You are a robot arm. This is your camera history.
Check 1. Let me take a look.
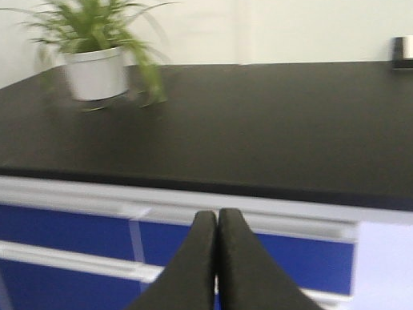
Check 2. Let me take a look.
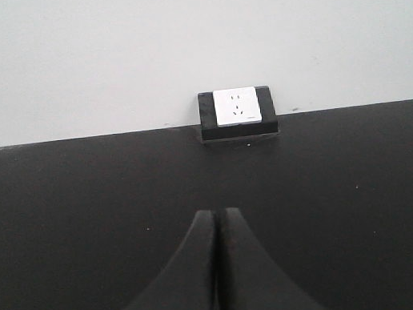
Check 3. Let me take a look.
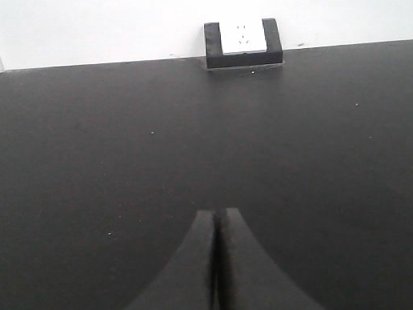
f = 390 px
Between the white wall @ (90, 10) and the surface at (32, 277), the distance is 59.7 cm.
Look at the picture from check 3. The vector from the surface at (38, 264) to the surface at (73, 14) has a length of 58.7 cm.
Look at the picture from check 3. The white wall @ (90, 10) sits 77.3 cm from the camera.
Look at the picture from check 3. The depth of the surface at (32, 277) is 32.2 cm.
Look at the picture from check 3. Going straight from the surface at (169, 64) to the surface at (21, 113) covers 29.5 cm.
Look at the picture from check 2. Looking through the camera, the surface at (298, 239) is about 46.3 cm away.
